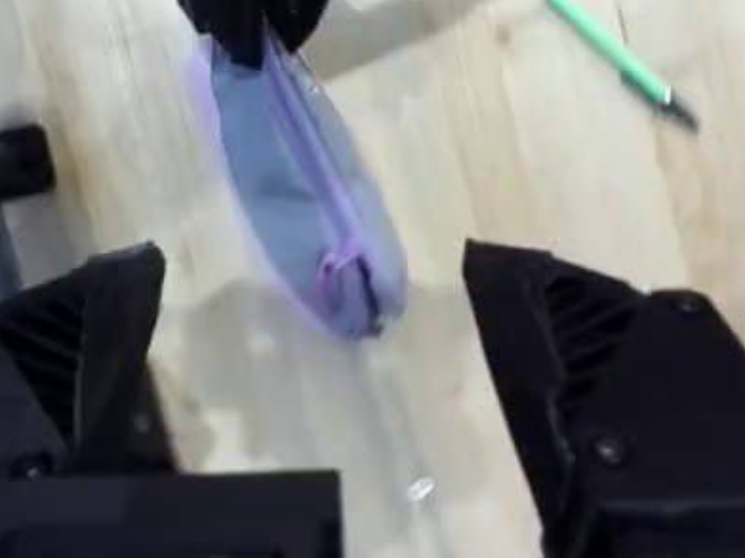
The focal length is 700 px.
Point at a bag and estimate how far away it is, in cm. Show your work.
Location: (307, 189)
Endpoints: (248, 69), (374, 334)
Apparent size = √((374 − 248)² + (334 − 69)²) = 293 px
Real size ≈ 17.4 cm
Distance from the camera = focal length × real size / apparent size = 700 × 17.4 / 293 = 41.6 cm
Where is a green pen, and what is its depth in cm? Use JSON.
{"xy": [641, 79], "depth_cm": 48.0}
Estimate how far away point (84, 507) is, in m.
0.099
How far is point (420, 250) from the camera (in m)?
0.484
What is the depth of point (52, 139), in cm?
47.7
